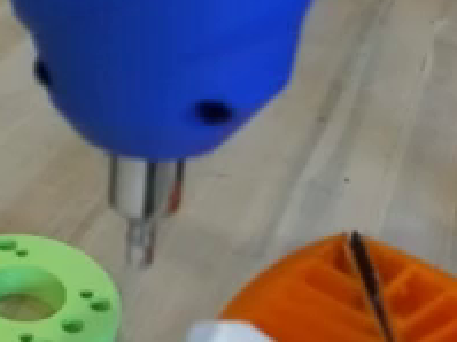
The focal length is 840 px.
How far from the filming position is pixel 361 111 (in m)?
0.613

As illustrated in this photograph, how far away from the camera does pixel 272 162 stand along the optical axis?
0.527m

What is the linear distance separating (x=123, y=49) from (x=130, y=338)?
10.56 inches

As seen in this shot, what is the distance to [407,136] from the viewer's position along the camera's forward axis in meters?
0.594

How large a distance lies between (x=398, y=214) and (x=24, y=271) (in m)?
0.239

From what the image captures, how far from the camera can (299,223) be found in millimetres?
479

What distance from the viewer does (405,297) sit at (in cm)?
12.4

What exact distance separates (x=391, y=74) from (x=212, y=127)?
54.9 cm

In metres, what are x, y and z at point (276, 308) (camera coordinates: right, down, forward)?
(0.007, 0.020, 0.119)

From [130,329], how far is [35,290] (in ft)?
0.155

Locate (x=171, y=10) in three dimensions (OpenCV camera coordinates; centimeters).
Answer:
(-0.9, -2.4, 12.5)

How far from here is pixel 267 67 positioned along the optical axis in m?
0.142

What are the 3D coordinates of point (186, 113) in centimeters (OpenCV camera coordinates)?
(-0.7, -1.0, 14.1)

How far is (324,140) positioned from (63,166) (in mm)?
181

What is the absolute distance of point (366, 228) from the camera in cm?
48.9

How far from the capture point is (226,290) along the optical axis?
16.58 inches

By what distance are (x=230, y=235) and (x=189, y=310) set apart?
0.067 meters

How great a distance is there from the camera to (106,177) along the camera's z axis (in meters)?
0.471
